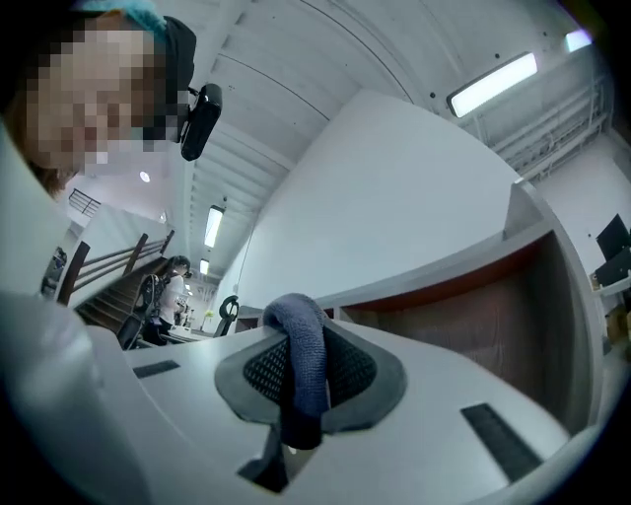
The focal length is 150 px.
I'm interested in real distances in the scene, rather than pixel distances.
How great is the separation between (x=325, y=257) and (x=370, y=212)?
19.9cm

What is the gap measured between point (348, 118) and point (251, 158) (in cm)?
119.9

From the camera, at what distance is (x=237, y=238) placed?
2.79 meters

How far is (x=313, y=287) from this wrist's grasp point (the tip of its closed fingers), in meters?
0.38

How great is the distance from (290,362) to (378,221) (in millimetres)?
365

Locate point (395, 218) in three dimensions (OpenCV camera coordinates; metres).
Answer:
(0.189, -0.071, 0.325)

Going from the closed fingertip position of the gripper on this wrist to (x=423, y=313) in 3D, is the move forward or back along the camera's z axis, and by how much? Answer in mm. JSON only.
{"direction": "forward", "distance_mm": 102}

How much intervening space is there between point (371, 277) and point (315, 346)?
0.27 m

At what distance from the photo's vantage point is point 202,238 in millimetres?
2816

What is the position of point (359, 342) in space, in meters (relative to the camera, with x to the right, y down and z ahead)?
(0.023, 0.050, 0.070)

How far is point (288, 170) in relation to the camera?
1555mm

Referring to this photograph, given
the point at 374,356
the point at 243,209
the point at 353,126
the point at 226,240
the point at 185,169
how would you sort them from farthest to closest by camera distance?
1. the point at 226,240
2. the point at 243,209
3. the point at 185,169
4. the point at 353,126
5. the point at 374,356

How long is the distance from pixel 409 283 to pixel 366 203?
343 mm

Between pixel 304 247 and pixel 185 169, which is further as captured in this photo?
pixel 185 169

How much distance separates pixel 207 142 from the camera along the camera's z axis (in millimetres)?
1278

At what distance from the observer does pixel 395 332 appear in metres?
0.23

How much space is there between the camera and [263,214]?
1851 millimetres

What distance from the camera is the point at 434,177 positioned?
26.8 centimetres

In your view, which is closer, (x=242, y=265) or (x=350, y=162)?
(x=350, y=162)

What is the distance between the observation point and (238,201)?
205.5 centimetres

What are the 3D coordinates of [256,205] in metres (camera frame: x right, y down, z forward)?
(-0.901, -0.652, 2.136)

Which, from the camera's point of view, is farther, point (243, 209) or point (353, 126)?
point (243, 209)

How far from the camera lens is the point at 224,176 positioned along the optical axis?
1682 millimetres

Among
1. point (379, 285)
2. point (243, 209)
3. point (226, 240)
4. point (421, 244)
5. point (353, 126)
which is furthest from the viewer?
point (226, 240)

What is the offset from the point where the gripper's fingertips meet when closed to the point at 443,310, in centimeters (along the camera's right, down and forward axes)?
(20.9, 4.5, 7.8)

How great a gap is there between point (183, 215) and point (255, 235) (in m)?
1.79

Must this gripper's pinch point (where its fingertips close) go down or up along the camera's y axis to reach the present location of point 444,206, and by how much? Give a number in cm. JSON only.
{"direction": "up", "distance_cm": 13.6}
